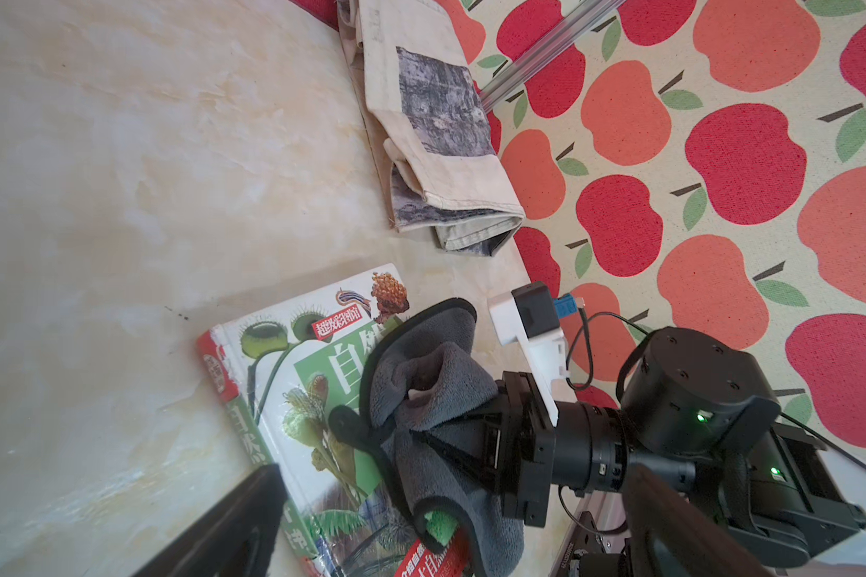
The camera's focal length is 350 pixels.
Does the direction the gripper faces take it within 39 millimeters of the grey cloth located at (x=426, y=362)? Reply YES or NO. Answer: NO
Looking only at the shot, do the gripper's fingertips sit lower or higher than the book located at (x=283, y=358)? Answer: The gripper's fingertips are lower in the shot.
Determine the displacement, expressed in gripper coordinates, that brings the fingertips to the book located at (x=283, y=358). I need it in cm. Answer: Go 11.2 centimeters left, 6.1 centimeters down and 12.3 centimeters forward.
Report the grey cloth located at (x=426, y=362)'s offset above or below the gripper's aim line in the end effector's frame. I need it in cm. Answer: Move 9.2 centimeters down.
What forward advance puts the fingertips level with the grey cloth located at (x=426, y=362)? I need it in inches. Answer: 6.2 inches in the pointing direction.
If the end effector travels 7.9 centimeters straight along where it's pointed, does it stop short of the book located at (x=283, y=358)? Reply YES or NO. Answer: YES
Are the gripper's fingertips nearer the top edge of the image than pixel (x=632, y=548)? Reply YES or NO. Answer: YES.
